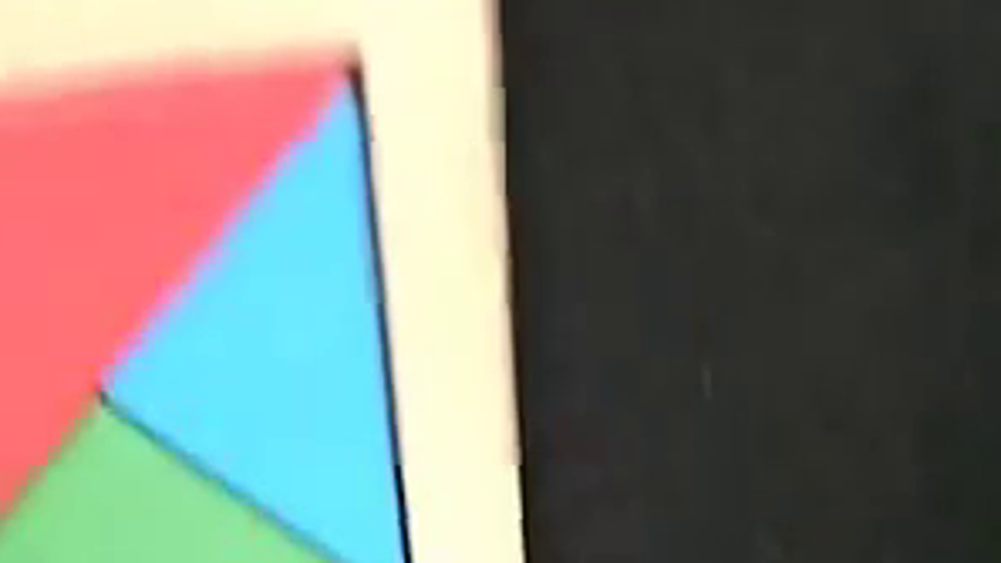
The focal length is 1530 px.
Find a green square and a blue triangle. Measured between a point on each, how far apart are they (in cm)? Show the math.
Green square: pixel (119, 561), depth ≈ 15.0 cm
Blue triangle: pixel (254, 375), depth ≈ 14.2 cm
Difference across the image ≈ 2.2 cm
Depth difference = 15.0 - 14.2 = 0.8 cm
Total distance = sqrt(difference across the image^2 + depth difference^2) = sqrt(2.2^2 + 0.8^2) = 2.3 cm
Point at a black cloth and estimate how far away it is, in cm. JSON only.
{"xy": [982, 200], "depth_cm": 14.1}
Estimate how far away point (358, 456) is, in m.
0.146
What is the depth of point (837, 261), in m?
0.143
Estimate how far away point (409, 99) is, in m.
0.132
